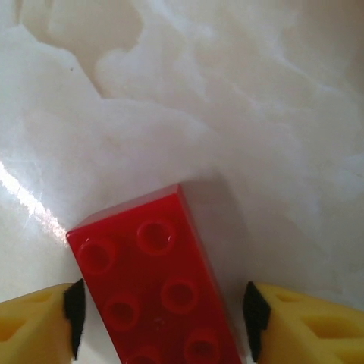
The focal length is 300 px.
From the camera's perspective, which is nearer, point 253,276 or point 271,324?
point 271,324

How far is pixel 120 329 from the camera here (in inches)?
3.05

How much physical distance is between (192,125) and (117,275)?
0.05 metres

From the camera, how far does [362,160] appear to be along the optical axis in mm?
89

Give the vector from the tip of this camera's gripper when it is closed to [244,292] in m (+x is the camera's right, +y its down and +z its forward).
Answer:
(0.026, -0.001, 0.004)

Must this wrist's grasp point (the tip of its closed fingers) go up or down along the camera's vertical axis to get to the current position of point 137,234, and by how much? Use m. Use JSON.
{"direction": "up", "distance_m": 0.023}

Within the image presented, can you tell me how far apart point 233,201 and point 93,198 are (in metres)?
0.04

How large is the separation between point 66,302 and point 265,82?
8.2 centimetres

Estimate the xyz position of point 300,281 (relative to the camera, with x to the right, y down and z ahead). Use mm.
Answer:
(37, 31, 95)

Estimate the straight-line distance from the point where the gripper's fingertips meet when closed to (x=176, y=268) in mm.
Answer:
22

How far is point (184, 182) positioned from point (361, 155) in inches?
2.04

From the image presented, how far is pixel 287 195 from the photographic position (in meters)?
0.09

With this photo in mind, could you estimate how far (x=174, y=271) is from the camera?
3.02 inches

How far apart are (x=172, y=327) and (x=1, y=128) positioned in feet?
0.26

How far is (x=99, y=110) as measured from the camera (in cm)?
9.0

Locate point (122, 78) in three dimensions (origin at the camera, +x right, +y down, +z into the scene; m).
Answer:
(-0.018, -0.031, 0.089)

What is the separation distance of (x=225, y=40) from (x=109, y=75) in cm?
3.5

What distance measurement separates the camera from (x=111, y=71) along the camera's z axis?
0.290 feet

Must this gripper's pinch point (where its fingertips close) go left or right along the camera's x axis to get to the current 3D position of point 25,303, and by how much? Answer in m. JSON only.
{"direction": "left", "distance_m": 0.034}

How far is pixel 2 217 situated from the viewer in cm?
9.6

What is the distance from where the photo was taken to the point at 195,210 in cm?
9.4

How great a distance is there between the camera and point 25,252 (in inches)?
3.85

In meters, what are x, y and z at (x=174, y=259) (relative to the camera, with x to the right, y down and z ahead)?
(-0.002, 0.020, 0.076)
